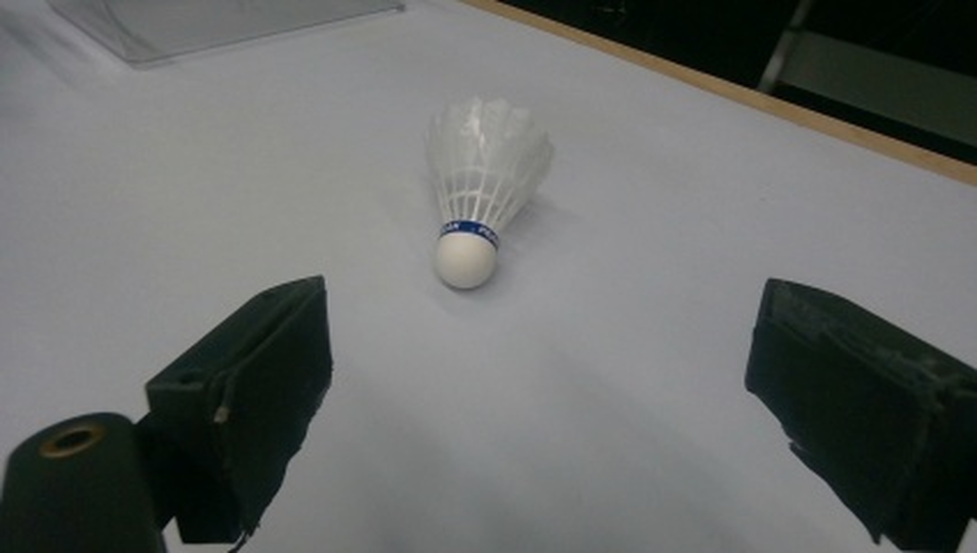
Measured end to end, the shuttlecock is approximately 0.068 m.
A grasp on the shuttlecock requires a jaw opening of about 0.046 m.
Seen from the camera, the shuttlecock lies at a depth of 0.219 m.
